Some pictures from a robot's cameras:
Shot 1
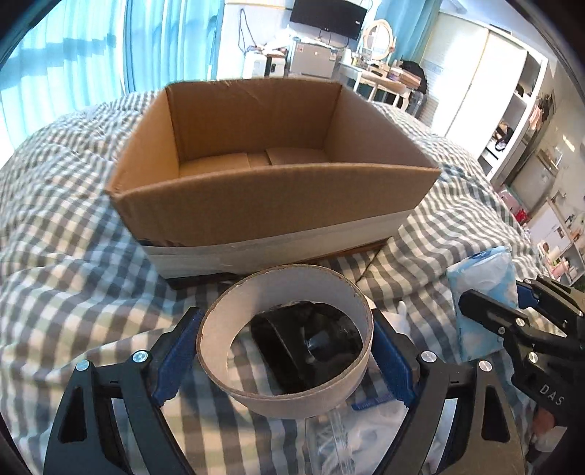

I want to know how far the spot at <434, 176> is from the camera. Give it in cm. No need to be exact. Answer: 14
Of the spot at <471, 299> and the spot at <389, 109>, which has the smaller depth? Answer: spot at <471, 299>
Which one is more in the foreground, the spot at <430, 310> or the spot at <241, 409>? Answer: spot at <241, 409>
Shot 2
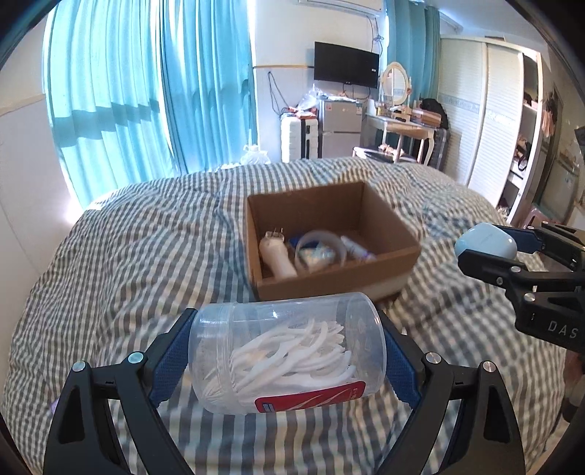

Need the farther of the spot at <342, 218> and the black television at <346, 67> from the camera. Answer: black television at <346, 67>
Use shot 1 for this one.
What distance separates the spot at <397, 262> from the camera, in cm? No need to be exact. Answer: 21
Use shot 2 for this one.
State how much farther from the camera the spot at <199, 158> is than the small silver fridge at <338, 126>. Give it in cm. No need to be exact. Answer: 37
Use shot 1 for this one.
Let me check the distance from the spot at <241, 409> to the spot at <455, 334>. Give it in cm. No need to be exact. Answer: 18
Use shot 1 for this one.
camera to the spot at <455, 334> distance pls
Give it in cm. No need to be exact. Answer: 15
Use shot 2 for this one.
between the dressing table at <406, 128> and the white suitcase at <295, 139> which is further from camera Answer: white suitcase
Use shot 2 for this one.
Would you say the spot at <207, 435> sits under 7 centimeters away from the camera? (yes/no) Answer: no
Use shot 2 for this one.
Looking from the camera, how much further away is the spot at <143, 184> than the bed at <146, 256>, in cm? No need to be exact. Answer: 30
